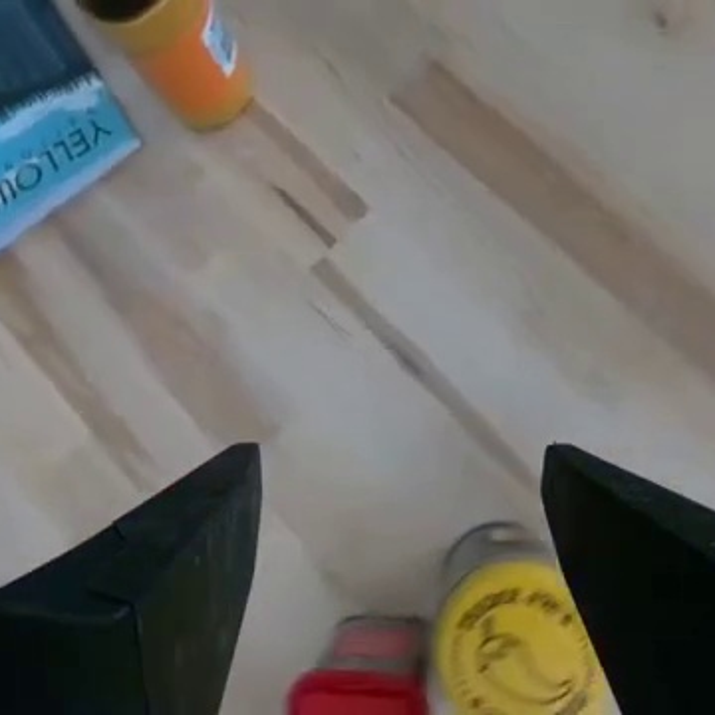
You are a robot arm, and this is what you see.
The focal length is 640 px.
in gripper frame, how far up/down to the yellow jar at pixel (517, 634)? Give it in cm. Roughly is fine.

down by 7

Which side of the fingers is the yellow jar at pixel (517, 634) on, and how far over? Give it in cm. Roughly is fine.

right by 4

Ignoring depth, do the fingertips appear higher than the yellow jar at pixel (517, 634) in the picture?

yes

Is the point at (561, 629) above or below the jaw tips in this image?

below

